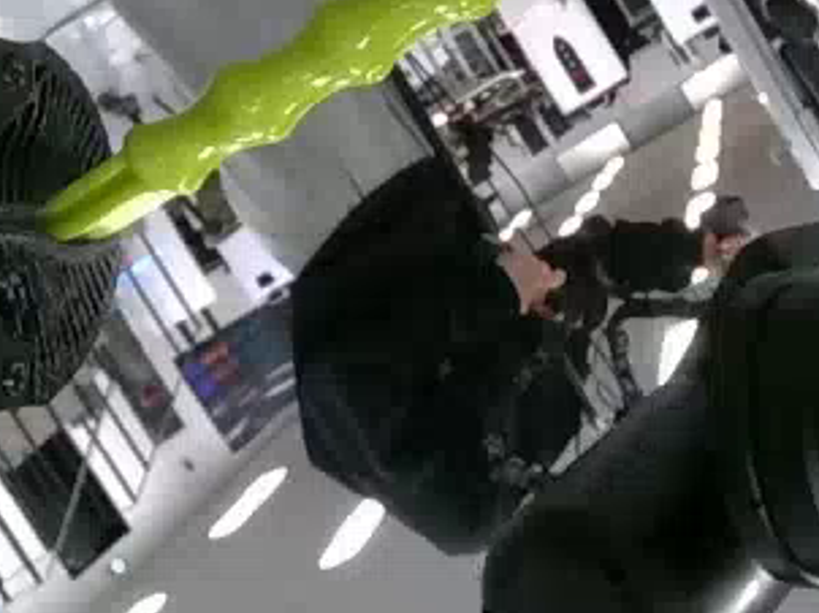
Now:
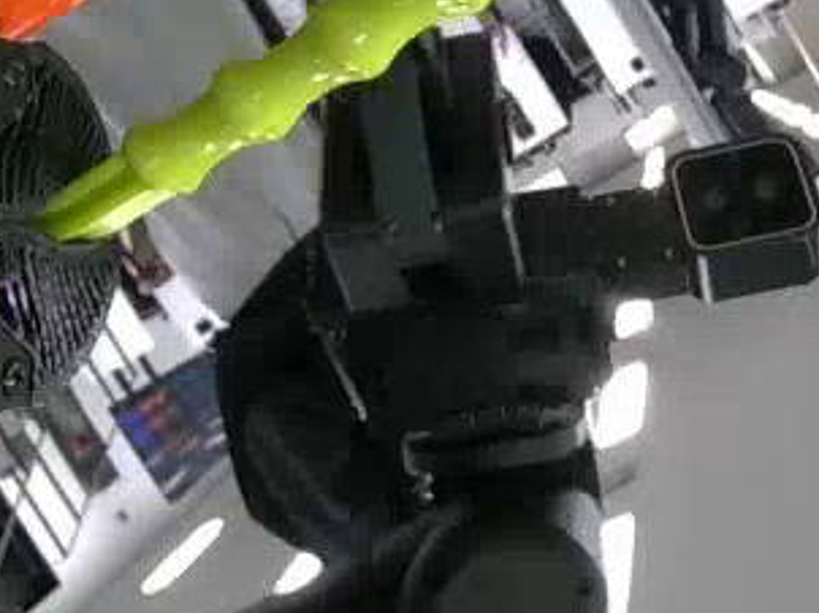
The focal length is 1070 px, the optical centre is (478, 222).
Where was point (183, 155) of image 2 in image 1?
moved
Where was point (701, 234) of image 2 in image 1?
moved
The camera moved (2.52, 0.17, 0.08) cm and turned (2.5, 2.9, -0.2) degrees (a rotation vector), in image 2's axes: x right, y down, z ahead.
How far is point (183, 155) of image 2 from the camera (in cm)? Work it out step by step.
Same point in image 1: it moved, so can't triangulate
Depth: about 17.7 cm
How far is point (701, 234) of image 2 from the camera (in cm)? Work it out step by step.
Same point in image 1: it moved, so can't triangulate
Depth: about 33.3 cm
